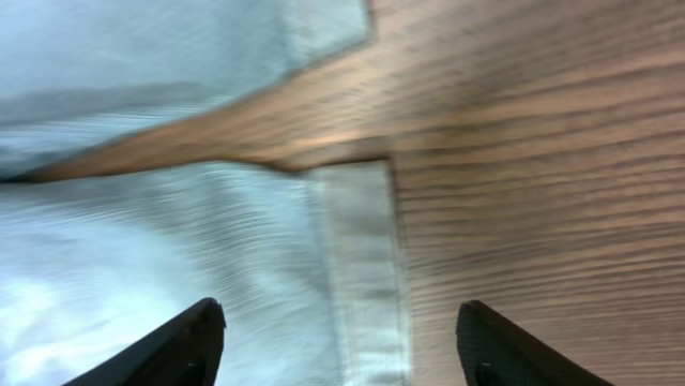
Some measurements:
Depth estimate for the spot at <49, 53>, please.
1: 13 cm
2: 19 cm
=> 2: 19 cm
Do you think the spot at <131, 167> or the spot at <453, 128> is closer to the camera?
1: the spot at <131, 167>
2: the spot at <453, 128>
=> 2: the spot at <453, 128>
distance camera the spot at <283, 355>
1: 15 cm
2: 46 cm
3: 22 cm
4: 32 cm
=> 3: 22 cm
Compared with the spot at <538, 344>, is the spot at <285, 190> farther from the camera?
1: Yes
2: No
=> 1: Yes
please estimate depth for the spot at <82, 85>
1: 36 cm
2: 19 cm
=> 2: 19 cm
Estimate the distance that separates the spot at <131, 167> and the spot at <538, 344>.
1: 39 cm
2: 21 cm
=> 2: 21 cm
